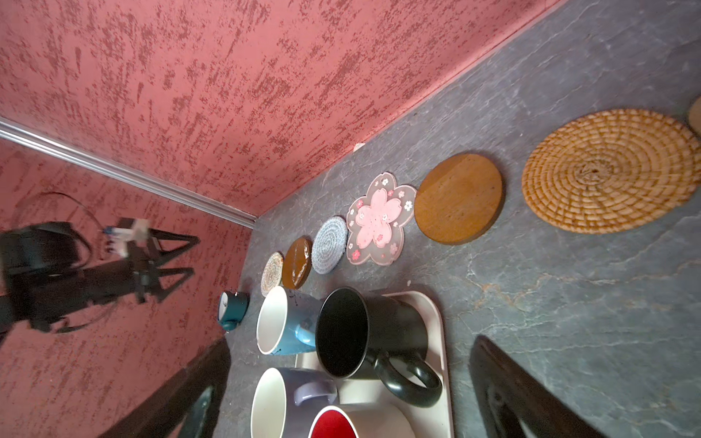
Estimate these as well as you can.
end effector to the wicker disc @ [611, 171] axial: 13.8 centimetres
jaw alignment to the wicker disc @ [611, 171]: 22.0 centimetres right; 2.6 centimetres up
